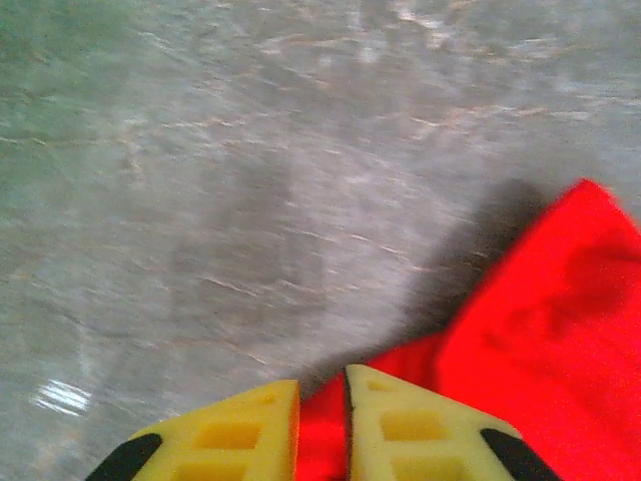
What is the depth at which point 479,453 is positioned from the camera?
0.189ft

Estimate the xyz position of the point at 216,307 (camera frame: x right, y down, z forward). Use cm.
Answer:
(-3.4, 2.3, 13.7)

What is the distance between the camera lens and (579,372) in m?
0.133

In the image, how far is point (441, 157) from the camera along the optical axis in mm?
143

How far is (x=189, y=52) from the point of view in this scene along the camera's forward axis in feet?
0.405

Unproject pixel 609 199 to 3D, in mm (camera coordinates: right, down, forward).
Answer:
(98, -14, 130)

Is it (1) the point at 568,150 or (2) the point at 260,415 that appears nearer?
(2) the point at 260,415

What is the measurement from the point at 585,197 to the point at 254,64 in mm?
117

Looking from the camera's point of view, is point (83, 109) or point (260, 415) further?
point (83, 109)

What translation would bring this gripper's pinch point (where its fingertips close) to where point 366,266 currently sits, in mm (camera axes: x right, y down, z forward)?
(17, -26, 50)

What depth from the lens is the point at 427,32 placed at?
5.32 inches

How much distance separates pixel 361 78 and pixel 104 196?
93 mm

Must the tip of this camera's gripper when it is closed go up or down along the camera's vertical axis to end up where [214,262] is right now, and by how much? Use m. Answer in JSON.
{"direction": "up", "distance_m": 0.028}

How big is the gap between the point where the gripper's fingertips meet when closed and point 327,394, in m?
0.049

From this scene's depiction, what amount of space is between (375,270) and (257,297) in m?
0.043

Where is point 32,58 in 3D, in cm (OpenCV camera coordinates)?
(-8.5, -5.5, 11.7)

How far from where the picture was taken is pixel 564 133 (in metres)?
0.150

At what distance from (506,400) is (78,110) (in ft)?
0.554

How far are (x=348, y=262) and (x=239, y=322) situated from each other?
0.044m

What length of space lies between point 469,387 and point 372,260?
0.054 meters

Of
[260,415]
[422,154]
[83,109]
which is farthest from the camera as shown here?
[422,154]

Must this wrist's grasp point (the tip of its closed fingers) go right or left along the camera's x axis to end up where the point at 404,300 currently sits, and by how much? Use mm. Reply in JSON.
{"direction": "right", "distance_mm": 32}

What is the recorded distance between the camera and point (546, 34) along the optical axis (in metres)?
0.142

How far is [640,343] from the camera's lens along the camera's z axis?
0.427 ft

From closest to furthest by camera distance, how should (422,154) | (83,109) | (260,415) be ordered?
(260,415) → (83,109) → (422,154)

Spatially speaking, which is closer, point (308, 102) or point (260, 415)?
point (260, 415)

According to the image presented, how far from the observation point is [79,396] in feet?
0.437
